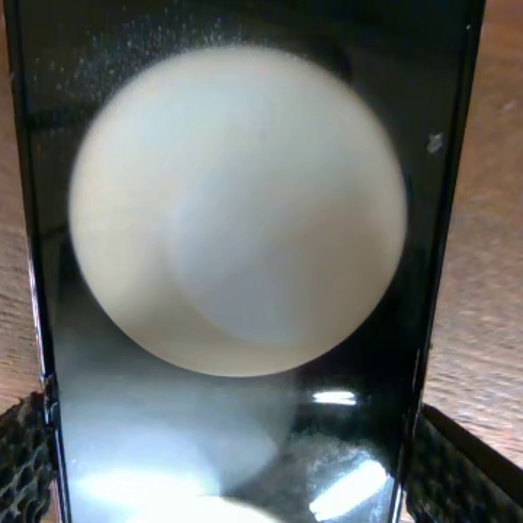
* **gripper tip distance to the phone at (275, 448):** 0.013 meters
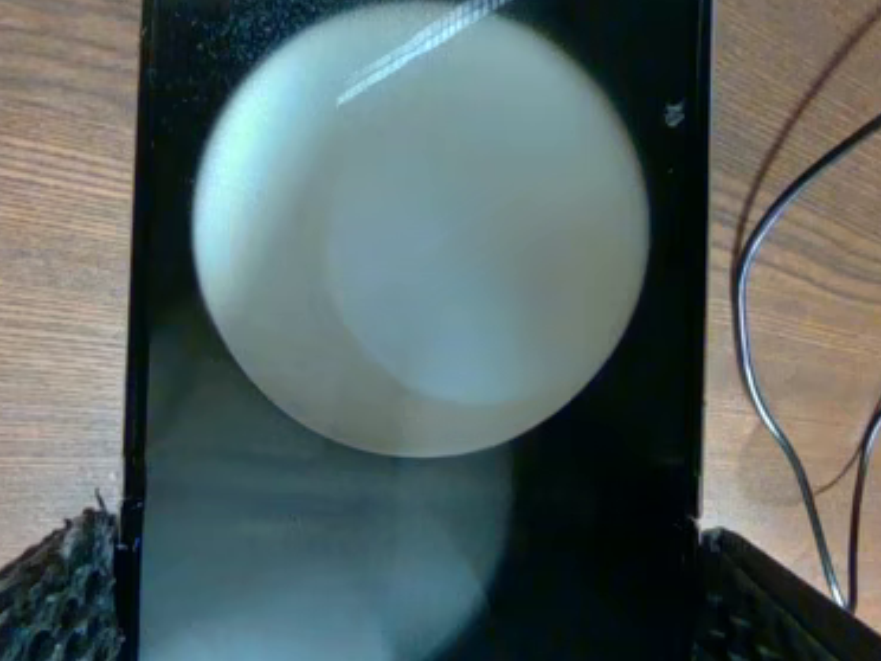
* **gripper tip distance to the phone:** 0.040 meters
